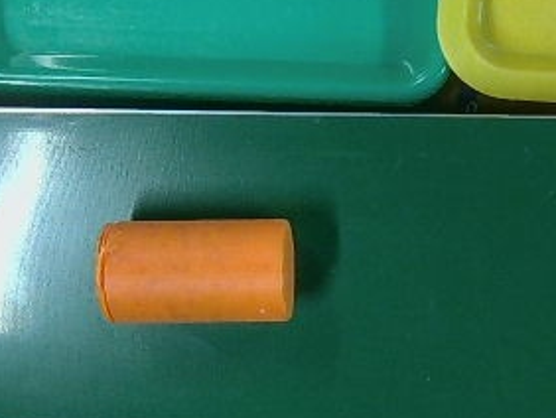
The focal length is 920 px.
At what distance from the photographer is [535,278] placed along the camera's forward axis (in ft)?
1.35

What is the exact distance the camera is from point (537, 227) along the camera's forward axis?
41.0 centimetres

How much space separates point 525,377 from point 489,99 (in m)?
0.15

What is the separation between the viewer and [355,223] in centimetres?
42.0

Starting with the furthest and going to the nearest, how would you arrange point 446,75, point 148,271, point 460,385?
point 446,75
point 460,385
point 148,271

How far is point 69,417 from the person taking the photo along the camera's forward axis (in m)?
0.45

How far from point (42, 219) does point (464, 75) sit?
0.690ft

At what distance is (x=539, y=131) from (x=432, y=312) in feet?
0.31

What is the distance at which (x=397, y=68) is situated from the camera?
0.47 m

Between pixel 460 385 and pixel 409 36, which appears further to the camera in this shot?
pixel 409 36

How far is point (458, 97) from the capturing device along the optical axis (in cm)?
47.4

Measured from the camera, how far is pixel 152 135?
426mm

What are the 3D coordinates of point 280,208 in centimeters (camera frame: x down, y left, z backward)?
(0.0, -0.2, -42.3)

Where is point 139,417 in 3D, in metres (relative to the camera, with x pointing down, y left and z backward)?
(0.099, 0.066, -0.441)

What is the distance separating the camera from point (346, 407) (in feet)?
1.41

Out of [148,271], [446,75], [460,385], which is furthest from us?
[446,75]

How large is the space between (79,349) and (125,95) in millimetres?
128

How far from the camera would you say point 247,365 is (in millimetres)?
433

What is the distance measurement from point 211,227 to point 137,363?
0.09m

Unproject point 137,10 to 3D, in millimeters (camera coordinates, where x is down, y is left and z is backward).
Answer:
(-101, 71, -486)

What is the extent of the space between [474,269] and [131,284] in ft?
0.50

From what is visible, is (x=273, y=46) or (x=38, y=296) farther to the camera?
(x=273, y=46)

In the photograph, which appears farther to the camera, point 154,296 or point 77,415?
point 77,415
